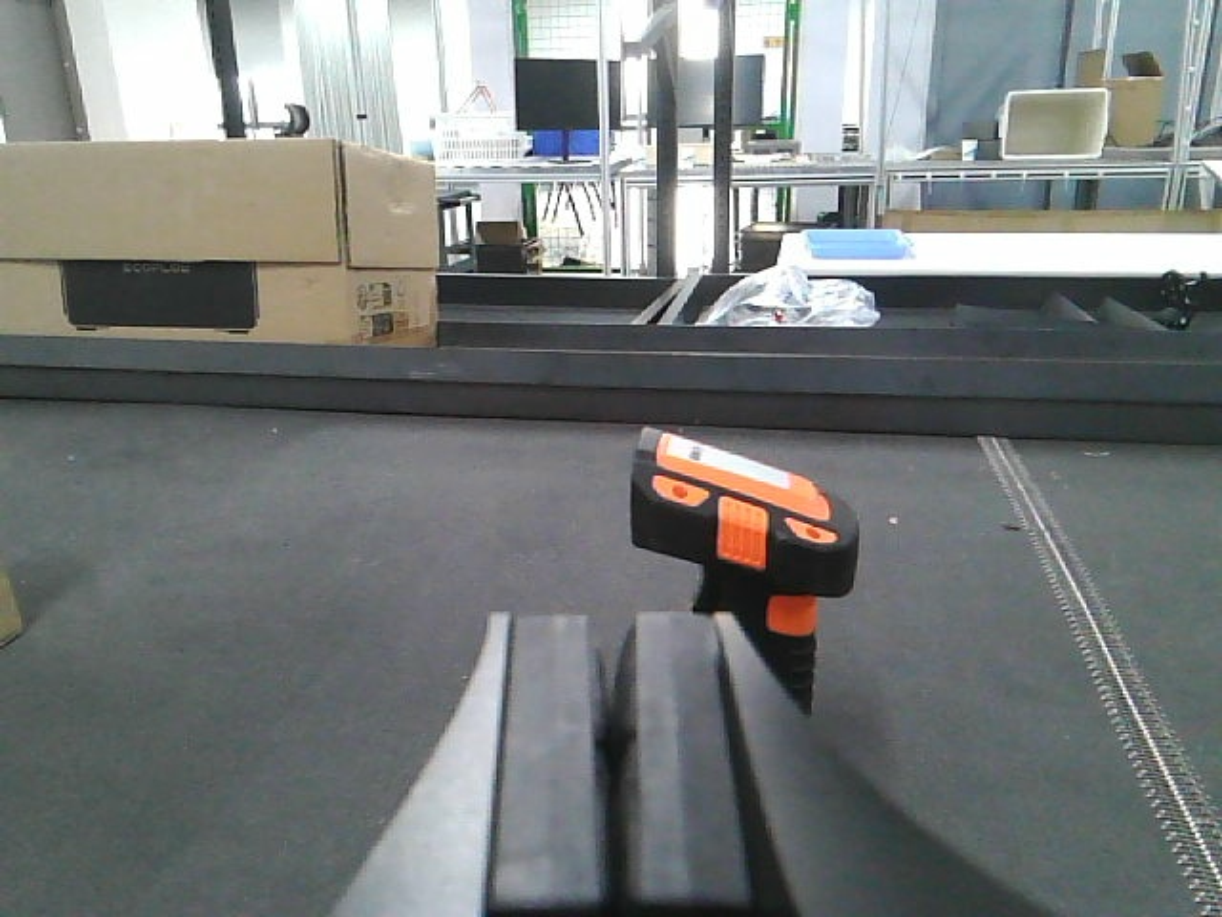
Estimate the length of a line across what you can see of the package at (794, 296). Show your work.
True size ≈ 27.0 cm
Endpoints: (722, 296), (871, 296)
Size in pixels = 871 - 722 = 149 px
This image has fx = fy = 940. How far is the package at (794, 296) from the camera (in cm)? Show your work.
Distance from the camera = focal length * true size / size in pixels = 940 * 27.0 / 149 = 170.3 cm
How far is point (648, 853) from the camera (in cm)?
7.9
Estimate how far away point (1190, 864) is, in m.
0.423
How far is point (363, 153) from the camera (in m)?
1.065
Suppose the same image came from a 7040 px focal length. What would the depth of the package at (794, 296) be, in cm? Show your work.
Distance from the camera = focal length * true size / size in pixels = 7040 * 27.0 / 149 = 1275.7 cm
